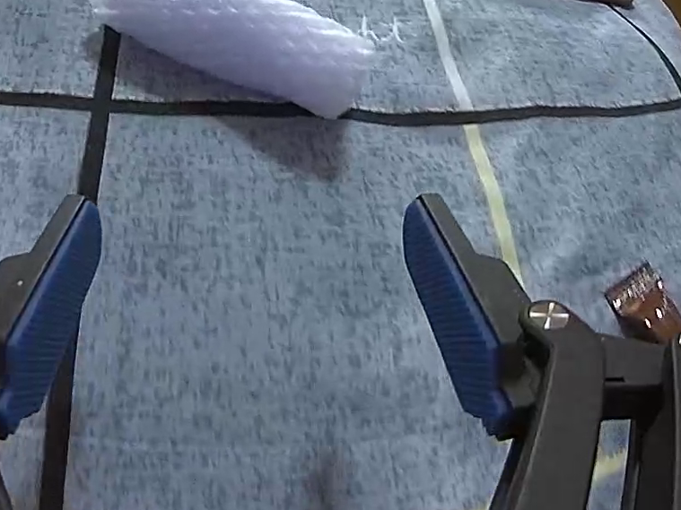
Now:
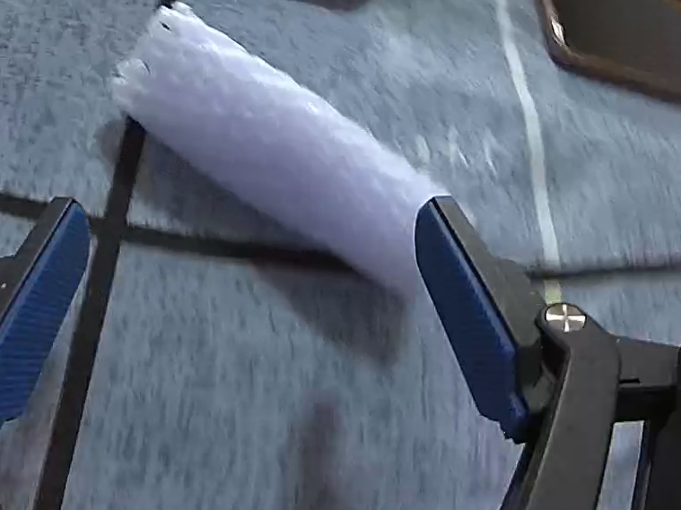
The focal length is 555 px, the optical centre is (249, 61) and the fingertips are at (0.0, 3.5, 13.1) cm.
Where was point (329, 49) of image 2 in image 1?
out of view
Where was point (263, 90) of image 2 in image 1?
out of view
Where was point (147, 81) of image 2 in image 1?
out of view
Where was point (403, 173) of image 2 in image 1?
[336, 33]
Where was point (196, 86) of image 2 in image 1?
out of view
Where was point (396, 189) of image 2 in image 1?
[330, 45]
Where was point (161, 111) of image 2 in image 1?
[131, 13]
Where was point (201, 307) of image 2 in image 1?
[177, 151]
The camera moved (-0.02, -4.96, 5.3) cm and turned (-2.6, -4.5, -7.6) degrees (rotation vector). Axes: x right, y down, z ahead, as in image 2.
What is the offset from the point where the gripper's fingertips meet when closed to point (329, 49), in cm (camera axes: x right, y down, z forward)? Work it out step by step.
Same point in image 1: out of view, so can't triangulate
Estimated depth ≈ 21.5 cm
Right of the camera = (x - centre x) × depth / focal length = (329 - 249) × 21.5 / 555 = 3.1 cm
Down from the camera = (y - centre y) × depth / focal length = (49 - 61) × 21.5 / 555 = -0.5 cm
From the fingertips = (right, down, depth) - fingertips = (3.1, -0.5, 21.5) - (0.0, 3.5, 13.1) = (3.1, -4.0, 8.4) cm
Between the fingers? no
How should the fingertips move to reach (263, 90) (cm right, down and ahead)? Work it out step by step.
Same point in image 1: out of view, so can't triangulate
Estimated depth ≈ 14.9 cm
Right of the camera = (x - centre x) × depth / focal length = (263 - 249) × 14.9 / 555 = 0.4 cm
Down from the camera = (y - centre y) × depth / focal length = (90 - 61) × 14.9 / 555 = 0.8 cm
From the fingertips = (right, down, depth) - fingertips = (0.4, 0.8, 14.9) - (0.0, 3.5, 13.1) = (0.4, -2.7, 1.8) cm
Between the fingers? no
